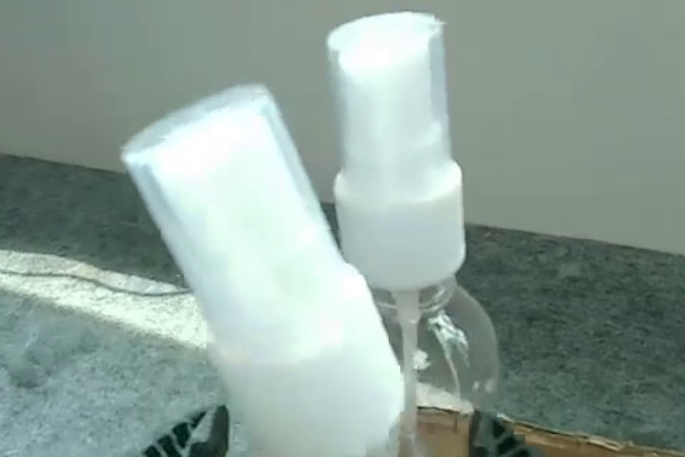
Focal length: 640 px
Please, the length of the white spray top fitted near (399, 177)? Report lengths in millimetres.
Approximately 44 millimetres.

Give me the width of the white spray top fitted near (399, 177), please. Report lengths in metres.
Around 0.018 metres across.

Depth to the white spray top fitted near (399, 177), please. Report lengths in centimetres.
Maybe 10.1 centimetres.

